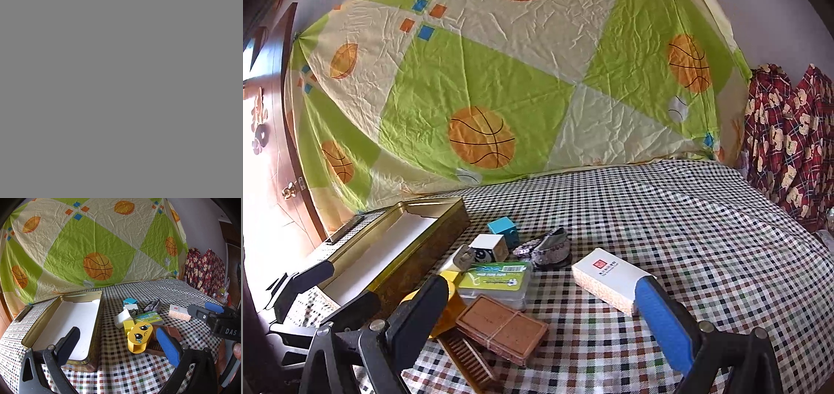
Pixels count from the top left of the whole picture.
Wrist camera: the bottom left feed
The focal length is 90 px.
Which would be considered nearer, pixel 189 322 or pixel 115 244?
pixel 189 322

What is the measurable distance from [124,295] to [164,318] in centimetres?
21.7

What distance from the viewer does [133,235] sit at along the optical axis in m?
0.42

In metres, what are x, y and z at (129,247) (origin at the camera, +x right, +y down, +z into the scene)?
(0.065, -0.300, 0.453)

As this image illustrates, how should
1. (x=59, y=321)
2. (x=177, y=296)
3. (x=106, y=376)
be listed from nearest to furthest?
(x=106, y=376), (x=59, y=321), (x=177, y=296)

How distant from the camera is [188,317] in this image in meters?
0.22

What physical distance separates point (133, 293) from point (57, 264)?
1.382 ft

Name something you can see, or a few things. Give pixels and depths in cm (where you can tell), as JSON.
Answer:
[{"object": "white box", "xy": [179, 314], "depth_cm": 23.3}, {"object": "blue cube", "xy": [130, 302], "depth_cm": 29.9}, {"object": "dark flat bar", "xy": [23, 314]}, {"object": "open gold tin", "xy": [52, 312], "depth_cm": 28.5}, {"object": "white plug", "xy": [122, 319], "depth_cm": 22.8}, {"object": "yellow crying-face block", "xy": [139, 337], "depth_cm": 15.1}]

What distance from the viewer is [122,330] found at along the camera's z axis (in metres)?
0.23

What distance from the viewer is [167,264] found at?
56.8 cm

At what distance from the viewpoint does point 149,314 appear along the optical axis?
0.24m

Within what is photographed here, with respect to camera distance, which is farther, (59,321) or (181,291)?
(181,291)

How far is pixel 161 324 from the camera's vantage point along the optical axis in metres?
0.21

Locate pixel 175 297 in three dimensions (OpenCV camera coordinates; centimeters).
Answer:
(27.1, -1.8, 37.3)

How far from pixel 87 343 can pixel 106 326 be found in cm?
7.6

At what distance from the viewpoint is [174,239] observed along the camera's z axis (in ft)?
1.60

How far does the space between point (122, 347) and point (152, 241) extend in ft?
1.96

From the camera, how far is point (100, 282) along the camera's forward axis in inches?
19.79
